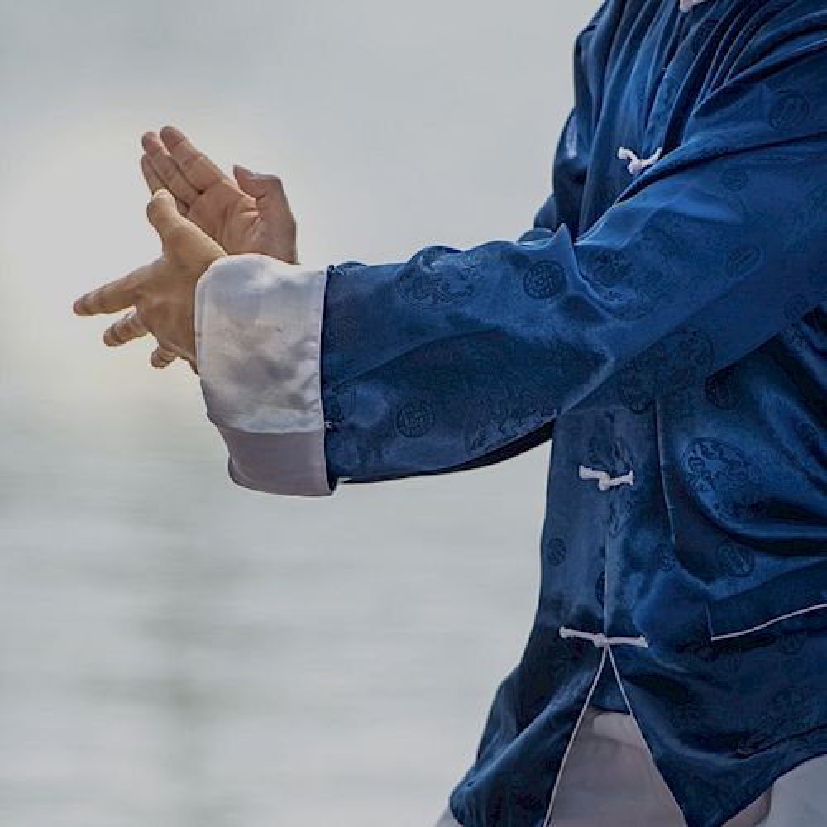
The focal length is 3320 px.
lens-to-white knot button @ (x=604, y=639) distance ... 2.5 m.
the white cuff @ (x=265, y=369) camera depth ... 2.3 m.
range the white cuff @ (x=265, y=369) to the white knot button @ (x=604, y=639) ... 0.4 m.
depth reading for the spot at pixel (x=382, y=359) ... 2.3 m.
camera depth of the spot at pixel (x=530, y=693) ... 2.6 m.
